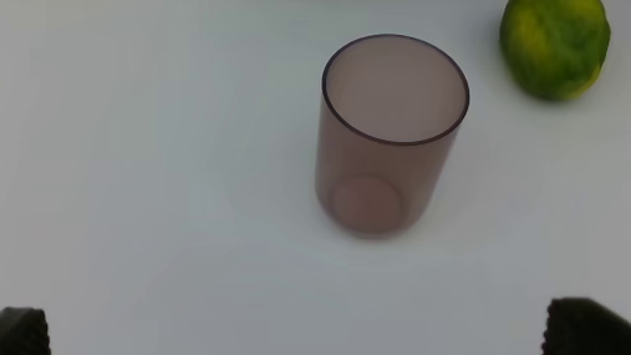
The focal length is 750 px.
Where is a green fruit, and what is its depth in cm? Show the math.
Location: (555, 26)
Edges: (502, 24), (606, 50)
Size in the image = √((606 − 502)² + (50 − 24)²) = 107 px
Actual size ≈ 6.1 cm
Depth = focal length × actual size / size in the image = 750 × 6.1 / 107 = 42.8 cm
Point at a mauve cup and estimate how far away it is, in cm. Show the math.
Location: (395, 107)
Edges: (385, 234), (399, 37)
Size in the image = √((399 − 385)² + (234 − 37)²) = 197 px
Actual size ≈ 10.5 cm
Depth = focal length × actual size / size in the image = 750 × 10.5 / 197 = 40.0 cm
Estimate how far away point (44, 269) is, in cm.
39.1
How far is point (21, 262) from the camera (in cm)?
39.3
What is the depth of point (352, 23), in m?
0.511
